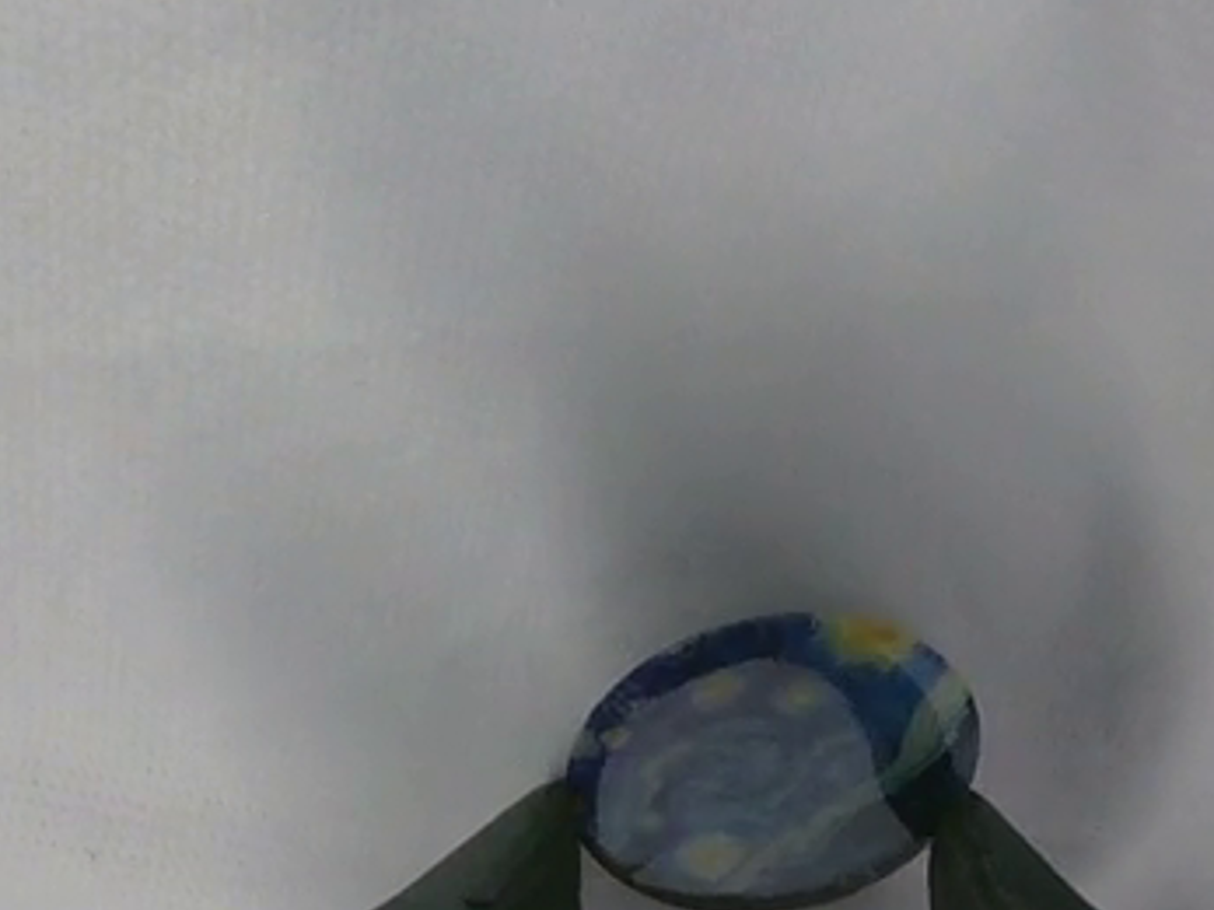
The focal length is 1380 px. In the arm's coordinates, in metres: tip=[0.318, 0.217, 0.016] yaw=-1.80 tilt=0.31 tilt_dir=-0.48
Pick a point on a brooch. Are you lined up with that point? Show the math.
Brooch: at (774, 761)
Spot straight below the gripper: (751, 818)
Offset right in the image ≈ 0.002 m
Offset up in the image ≈ 0.012 m
Image right, in the arm's axes = (cos(yaw), sin(yaw)) = (cos(-1.80), sin(-1.80)) = (-0.227, -0.974)
Image up, in the arm's axes = (-sin(yaw), cos(yaw)) = (0.974, -0.227)
Move = offset right * image right + offset up * image up = 0.002 * (-0.227, -0.974) + 0.012 * (0.974, -0.227) = (0.011, -0.005) m
Goal = tip + move = (0.318, 0.217) + (0.011, -0.005) = (0.329, 0.212) m
Distance to move = sqrt(0.011^2 + (-0.005)^2) = 0.012 m
Lined up (within 0.02 m)? 0.012 < 0.02, so yes
